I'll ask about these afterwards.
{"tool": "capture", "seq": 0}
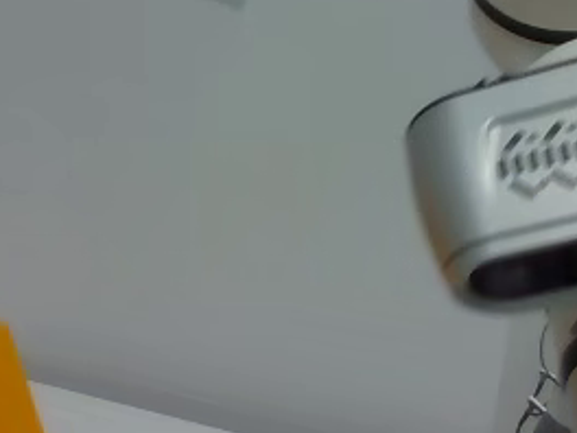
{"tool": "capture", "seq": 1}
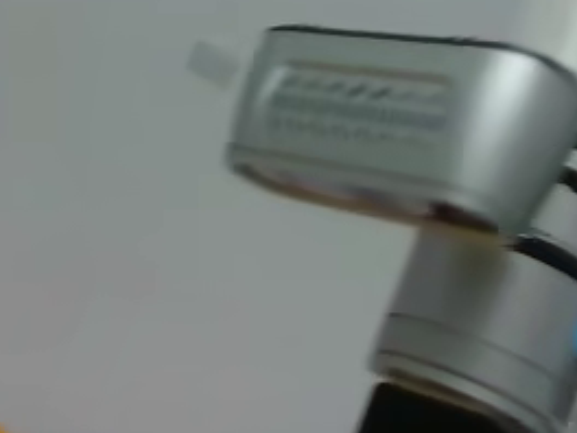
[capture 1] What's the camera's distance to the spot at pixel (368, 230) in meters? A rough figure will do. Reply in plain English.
Roughly 0.80 m from the viewpoint.

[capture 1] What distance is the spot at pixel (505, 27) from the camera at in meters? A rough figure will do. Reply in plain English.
Close to 0.79 m.

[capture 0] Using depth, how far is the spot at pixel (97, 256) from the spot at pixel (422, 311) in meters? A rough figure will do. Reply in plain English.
About 0.20 m apart.

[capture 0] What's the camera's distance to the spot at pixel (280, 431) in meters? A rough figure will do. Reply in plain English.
Somewhere near 0.83 m.

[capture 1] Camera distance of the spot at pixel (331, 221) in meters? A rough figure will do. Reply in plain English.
Around 0.80 m.

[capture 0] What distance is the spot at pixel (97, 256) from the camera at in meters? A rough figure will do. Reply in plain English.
About 0.83 m.

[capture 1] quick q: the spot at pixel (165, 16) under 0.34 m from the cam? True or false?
False

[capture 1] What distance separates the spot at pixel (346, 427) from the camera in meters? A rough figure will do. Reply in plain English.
About 0.81 m from the camera.

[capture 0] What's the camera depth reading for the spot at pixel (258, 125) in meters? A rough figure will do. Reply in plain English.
It's 0.82 m away.

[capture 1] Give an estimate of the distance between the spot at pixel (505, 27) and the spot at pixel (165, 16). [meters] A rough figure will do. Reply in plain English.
Best guess: 0.20 m.

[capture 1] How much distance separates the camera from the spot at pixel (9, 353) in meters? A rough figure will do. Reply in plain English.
About 0.83 m.

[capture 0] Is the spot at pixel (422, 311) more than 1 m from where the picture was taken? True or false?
False

